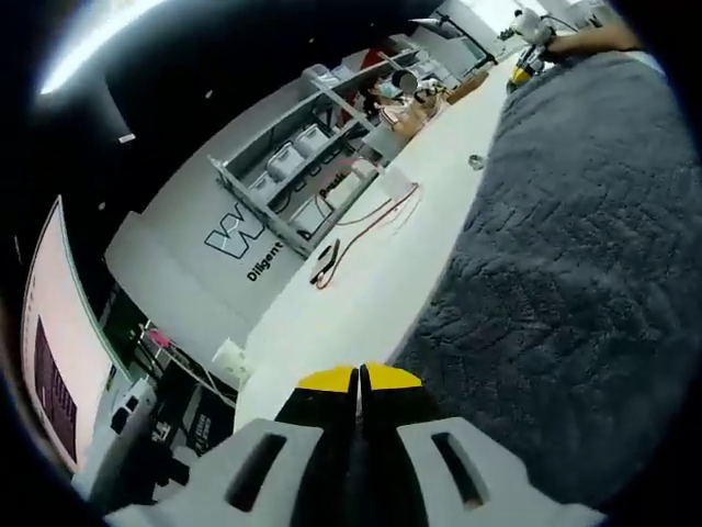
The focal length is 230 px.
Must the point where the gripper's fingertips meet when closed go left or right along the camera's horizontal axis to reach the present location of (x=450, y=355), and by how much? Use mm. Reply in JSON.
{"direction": "right", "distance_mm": 54}

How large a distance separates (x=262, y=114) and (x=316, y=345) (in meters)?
3.20

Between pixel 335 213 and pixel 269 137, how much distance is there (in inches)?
43.86

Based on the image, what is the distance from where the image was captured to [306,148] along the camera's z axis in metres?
2.07

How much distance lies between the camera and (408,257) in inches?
9.54

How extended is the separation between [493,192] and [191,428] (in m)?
2.27

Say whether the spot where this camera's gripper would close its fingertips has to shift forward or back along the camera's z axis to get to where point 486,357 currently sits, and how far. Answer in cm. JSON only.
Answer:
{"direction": "back", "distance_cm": 3.3}

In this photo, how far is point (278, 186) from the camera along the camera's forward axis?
2063mm

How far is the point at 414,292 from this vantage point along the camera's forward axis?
18.9 centimetres

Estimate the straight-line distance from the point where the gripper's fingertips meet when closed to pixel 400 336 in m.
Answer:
0.05

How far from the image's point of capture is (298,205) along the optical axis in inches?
101.85

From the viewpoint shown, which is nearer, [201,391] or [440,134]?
[440,134]

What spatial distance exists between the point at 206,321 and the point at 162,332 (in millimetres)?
557

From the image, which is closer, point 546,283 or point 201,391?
point 546,283

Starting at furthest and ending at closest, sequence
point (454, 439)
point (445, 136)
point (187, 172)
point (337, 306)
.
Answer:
point (187, 172)
point (445, 136)
point (337, 306)
point (454, 439)

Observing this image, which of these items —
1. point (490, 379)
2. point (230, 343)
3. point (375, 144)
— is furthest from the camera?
point (375, 144)

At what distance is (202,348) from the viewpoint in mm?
1874

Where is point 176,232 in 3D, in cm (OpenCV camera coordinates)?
(-198.2, -34.0, 198.0)

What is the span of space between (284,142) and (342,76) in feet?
3.88

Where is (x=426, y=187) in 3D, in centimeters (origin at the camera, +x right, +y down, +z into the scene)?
(11.9, -12.9, 36.7)

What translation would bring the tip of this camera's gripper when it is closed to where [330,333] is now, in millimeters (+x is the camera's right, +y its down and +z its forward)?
(-27, 32, 140)

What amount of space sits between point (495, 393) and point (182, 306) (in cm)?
257.6

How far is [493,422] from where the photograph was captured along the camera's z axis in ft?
0.21

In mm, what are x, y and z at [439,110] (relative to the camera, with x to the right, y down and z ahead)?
(543, -992, 1202)

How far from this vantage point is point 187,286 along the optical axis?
191.0 cm

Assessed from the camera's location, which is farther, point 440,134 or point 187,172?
point 187,172

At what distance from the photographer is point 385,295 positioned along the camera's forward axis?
0.23 m
